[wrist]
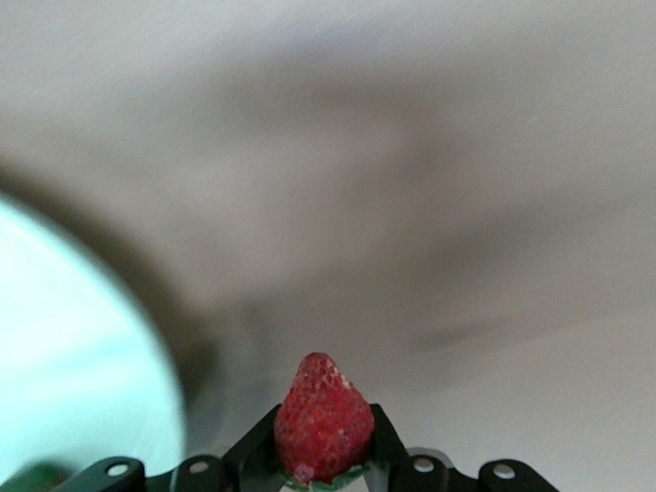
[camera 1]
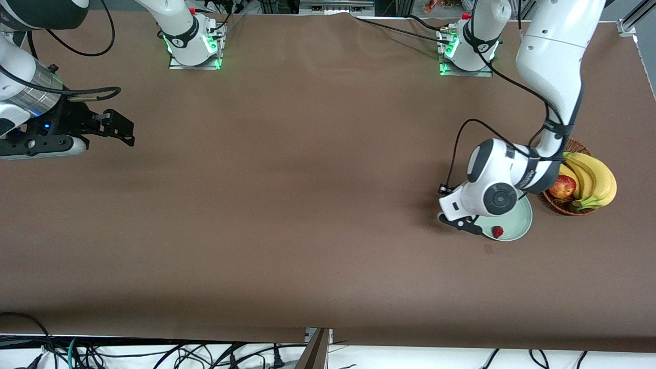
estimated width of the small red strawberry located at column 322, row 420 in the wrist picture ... 2.7 centimeters
